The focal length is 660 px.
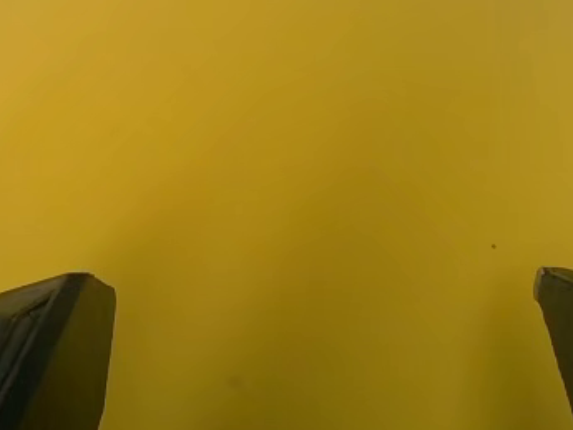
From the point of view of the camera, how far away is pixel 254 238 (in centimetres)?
11.6

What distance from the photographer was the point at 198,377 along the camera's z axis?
9.9cm

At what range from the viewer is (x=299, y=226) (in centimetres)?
11.7

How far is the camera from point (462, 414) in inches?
3.75

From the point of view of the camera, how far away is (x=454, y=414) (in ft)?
0.313

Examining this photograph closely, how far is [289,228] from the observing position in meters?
0.117

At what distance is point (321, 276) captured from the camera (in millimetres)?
112
